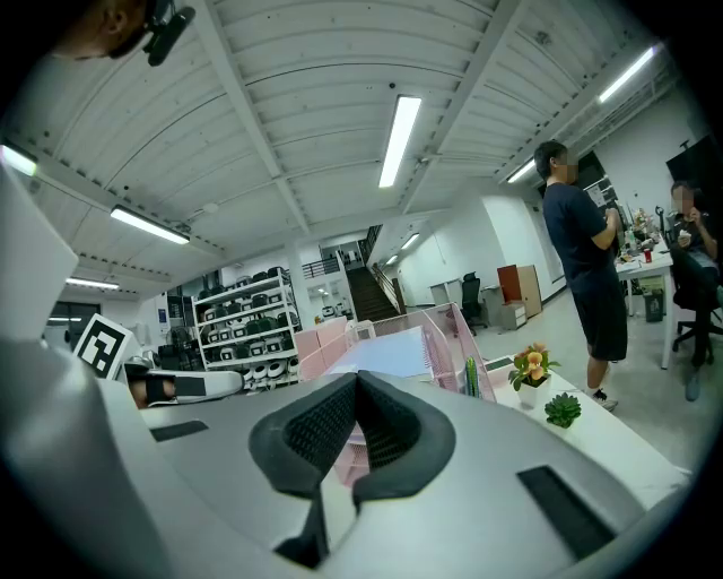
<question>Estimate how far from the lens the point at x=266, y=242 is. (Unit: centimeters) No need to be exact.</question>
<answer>319 cm.</answer>
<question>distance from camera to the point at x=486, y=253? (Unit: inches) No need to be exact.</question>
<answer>113 in.</answer>
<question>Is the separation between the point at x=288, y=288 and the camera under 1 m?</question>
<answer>No.</answer>
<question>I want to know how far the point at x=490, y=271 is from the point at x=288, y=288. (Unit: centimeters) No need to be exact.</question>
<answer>389 cm.</answer>
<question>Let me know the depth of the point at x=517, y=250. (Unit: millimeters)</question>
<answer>2515 mm.</answer>
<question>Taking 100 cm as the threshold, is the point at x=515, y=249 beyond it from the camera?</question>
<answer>Yes.</answer>
